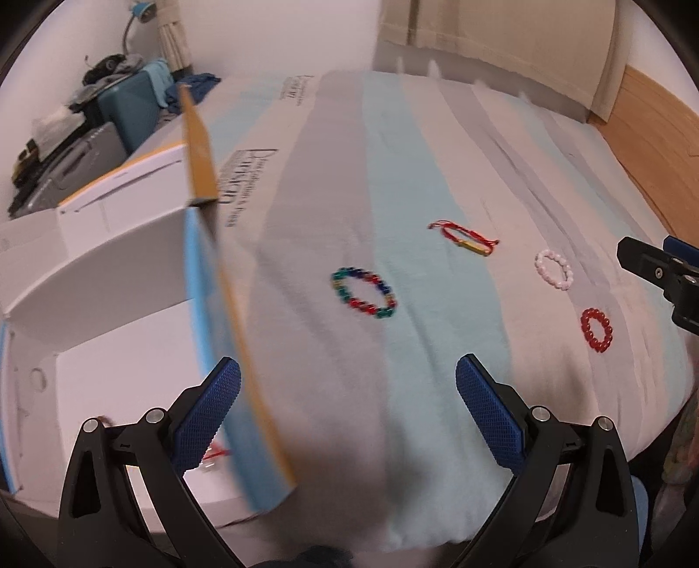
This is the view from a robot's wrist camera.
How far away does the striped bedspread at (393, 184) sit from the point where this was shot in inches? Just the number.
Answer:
16.6
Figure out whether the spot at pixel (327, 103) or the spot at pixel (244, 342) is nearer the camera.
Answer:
spot at pixel (244, 342)
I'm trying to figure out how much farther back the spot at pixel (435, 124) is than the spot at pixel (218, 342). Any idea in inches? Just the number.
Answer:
17.7
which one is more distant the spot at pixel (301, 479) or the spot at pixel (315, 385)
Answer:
spot at pixel (315, 385)
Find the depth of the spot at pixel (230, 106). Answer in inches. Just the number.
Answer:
27.2
